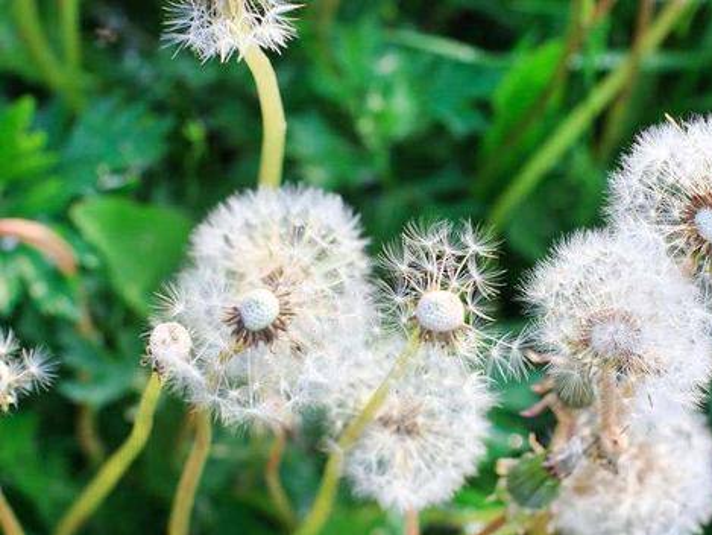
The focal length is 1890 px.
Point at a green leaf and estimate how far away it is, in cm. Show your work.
Pixel: (134, 243)
Edges: (93, 199), (164, 278)
Apparent size = √((164 - 93)² + (278 - 199)²) = 106 px
Physical size ≈ 2.6 cm
Distance from the camera = focal length × physical size / apparent size = 1890 × 2.6 / 106 = 46.4 cm
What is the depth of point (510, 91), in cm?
49.2
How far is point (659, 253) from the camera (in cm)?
33.4
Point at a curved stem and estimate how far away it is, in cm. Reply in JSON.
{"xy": [339, 459], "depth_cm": 37.3}
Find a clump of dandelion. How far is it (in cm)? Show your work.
Pixel: (264, 303)
Edges: (192, 400), (337, 196)
Apparent size = √((337 - 192)² + (400 - 196)²) = 250 px
Physical size ≈ 4.6 cm
Distance from the camera = focal length × physical size / apparent size = 1890 × 4.6 / 250 = 34.8 cm
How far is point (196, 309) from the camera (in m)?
0.346
